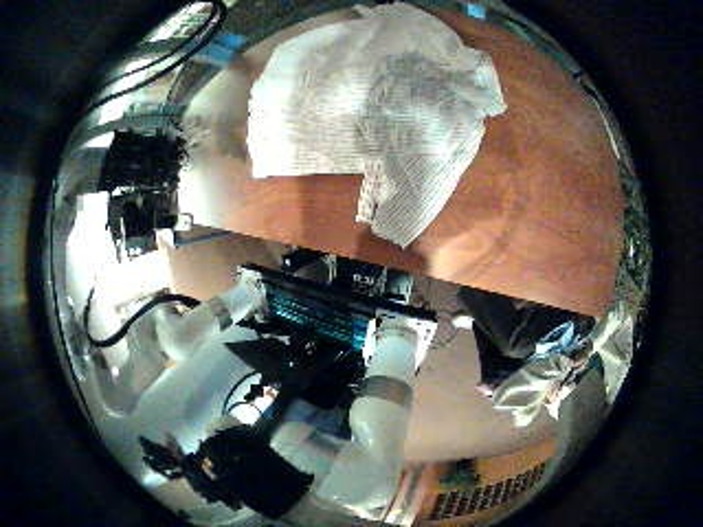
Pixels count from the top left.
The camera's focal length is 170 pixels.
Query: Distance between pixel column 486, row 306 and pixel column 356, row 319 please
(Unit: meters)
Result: About 0.542 meters
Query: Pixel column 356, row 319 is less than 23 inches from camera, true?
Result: Yes
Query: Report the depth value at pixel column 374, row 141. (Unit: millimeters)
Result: About 196 millimeters
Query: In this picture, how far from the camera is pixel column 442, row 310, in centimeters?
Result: About 97.2 centimeters
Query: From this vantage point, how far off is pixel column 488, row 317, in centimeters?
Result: About 46.7 centimeters
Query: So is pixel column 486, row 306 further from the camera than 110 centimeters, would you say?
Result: No
